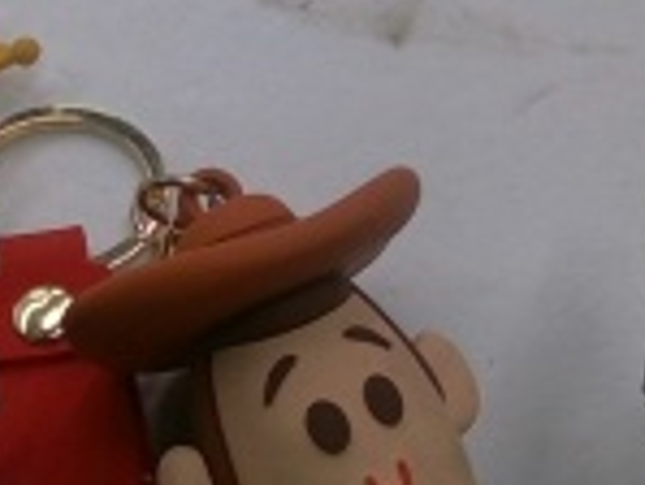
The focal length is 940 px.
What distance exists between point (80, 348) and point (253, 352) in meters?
0.020

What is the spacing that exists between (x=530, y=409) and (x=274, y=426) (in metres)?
0.040

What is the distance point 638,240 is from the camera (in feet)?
0.428

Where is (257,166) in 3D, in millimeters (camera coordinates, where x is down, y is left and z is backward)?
(-11, 9, -133)

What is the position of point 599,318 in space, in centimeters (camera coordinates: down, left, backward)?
(1.0, -3.5, -12.5)

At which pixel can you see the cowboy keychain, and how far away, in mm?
(339, 456), 90 mm

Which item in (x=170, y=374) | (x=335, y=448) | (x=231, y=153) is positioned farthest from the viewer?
(x=231, y=153)

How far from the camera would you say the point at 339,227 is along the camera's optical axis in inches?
3.61

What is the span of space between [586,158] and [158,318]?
0.072 meters

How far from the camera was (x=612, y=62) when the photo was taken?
0.146m

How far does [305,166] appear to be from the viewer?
133 mm

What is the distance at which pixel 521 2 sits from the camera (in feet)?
0.496

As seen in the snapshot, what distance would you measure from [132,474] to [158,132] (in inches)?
2.08

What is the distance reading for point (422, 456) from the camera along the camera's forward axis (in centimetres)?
9.2

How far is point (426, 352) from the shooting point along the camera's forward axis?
0.105 meters

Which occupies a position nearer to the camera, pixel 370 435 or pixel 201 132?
pixel 370 435

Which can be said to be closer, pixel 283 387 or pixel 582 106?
pixel 283 387

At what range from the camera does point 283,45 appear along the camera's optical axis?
144 millimetres
